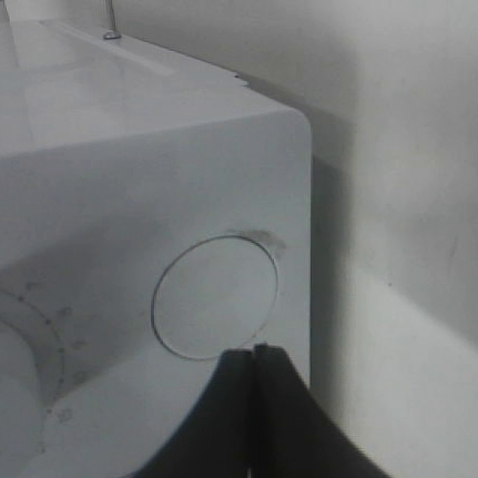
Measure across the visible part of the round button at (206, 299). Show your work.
Physical span ~ 3.4 cm
Opposite edges: (152, 319), (278, 274)
Apparent span = sqrt((278 - 152)**2 + (319 - 274)**2) = 134 px
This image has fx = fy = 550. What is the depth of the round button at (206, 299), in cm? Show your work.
Depth = focal length * physical span / apparent span = 550 * 3.4 / 134 = 14.0 cm
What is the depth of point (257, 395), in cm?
9.8
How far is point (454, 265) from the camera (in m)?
0.13
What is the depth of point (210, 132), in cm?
12.1
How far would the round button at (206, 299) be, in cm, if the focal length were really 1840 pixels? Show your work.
Depth = focal length * physical span / apparent span = 1840 * 3.4 / 134 = 46.7 cm
